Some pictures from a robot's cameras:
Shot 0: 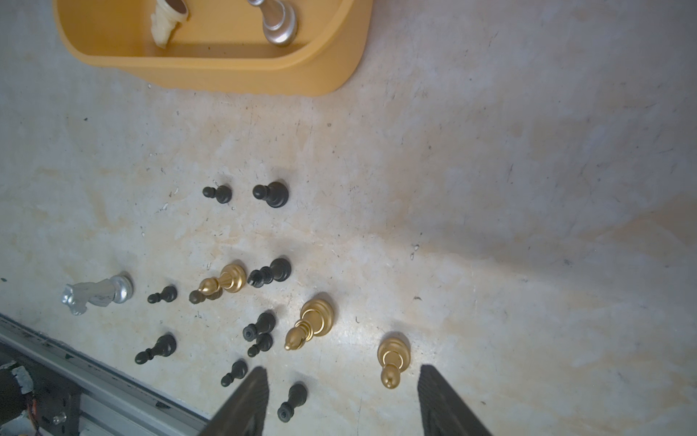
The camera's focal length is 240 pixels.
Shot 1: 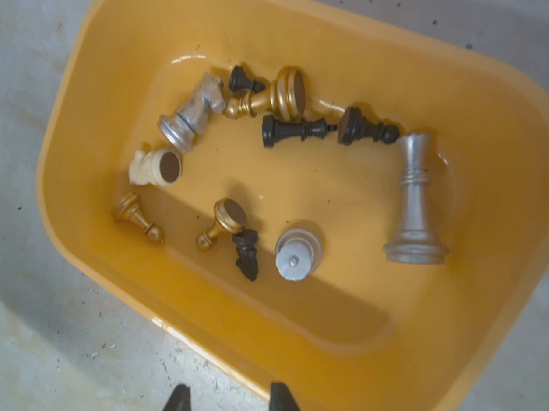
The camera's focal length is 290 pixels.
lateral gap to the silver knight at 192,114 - 27mm left.
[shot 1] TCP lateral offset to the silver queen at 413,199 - 99mm right.
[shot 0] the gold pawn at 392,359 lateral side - Right.
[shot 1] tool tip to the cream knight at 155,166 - 146mm.
